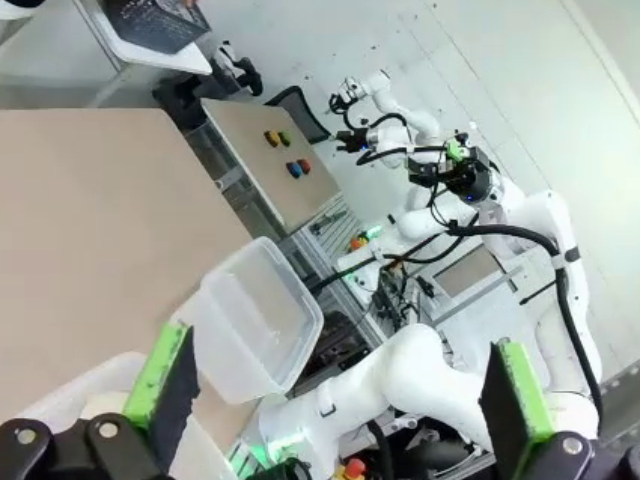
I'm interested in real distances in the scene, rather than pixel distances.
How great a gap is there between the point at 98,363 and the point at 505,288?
1.53 metres

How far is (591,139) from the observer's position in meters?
2.73

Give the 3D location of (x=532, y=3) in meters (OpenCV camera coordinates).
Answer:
(1.155, -1.262, 2.608)

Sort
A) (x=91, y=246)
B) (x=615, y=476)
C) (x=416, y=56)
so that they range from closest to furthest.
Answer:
(x=615, y=476) → (x=91, y=246) → (x=416, y=56)

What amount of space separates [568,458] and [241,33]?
308.0cm

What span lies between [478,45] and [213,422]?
2541 millimetres

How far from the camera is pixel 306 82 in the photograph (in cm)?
289.2

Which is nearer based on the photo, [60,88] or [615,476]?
[615,476]

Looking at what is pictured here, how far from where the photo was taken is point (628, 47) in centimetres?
238.5

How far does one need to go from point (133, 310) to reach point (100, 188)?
0.723ft

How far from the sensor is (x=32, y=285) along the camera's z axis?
1.961ft

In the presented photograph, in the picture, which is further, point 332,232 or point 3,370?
point 332,232

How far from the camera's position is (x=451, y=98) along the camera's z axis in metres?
2.78

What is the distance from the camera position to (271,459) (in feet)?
3.38

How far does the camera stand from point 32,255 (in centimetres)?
62.3

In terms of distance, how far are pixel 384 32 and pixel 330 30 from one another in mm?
294

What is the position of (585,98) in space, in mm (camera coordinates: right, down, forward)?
(1454, -757, 2682)

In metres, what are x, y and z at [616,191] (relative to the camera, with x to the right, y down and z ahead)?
(1.674, -0.253, 2.767)

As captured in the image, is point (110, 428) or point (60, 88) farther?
point (60, 88)

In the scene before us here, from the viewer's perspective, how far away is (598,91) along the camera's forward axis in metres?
2.66

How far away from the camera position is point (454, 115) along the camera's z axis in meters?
2.80

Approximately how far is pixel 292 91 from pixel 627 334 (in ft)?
8.07

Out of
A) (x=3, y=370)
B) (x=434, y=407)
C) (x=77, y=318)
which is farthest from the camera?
(x=434, y=407)
